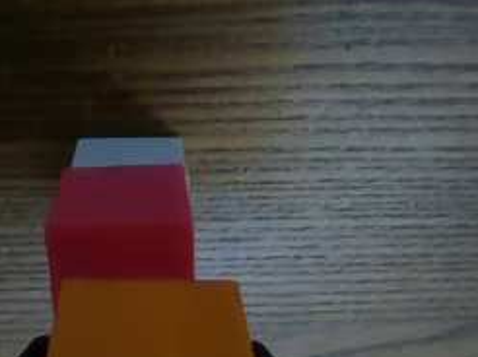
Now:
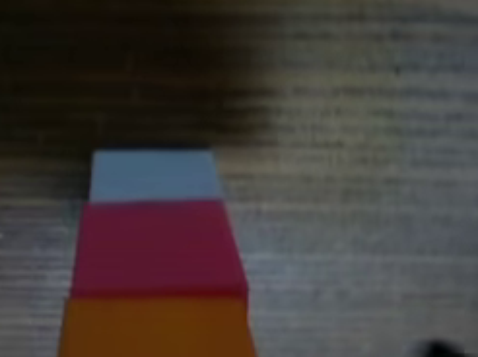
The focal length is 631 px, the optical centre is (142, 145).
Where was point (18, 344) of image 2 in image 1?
[27, 317]
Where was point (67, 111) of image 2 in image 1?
[59, 98]
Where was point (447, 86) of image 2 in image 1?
[394, 59]
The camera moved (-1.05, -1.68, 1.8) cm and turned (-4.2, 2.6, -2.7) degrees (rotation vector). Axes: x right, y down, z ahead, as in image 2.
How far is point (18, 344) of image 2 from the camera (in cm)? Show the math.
Same point in image 1: (27, 317)
Lens distortion: small
Corrected for the turn = (27, 317) rotated by (4.2, -2.6, 2.7) degrees = (-8, 263)
Disparity in y = 263 - 344 = -81 px
Pixels from centre = 263 - 145 = 118 px
Depth = (focal length · move down - pixels from centre · move ahead) / disparity = (631 · (-1.68) - 118 · 1.8) / (-81) = (-1060.08 - 212.4) / (-81) = -1272.48 / (-81) = 15.7 cm
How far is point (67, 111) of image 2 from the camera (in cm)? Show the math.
Same point in image 1: (59, 98)
Lens distortion: small
Corrected for the turn = (59, 98) rotated by (4.2, -2.6, 2.7) degrees = (32, 46)
Disparity in y = 46 - 111 = -65 px
Pixels from centre = 46 - 145 = -99 px
Depth = (focal length · move down - pixels from centre · move ahead) / disparity = (631 · (-1.68) - (-99) · 1.8) / (-65) = (-1060.08 - (-178.2)) / (-65) = -881.88 / (-65) = 13.6 cm
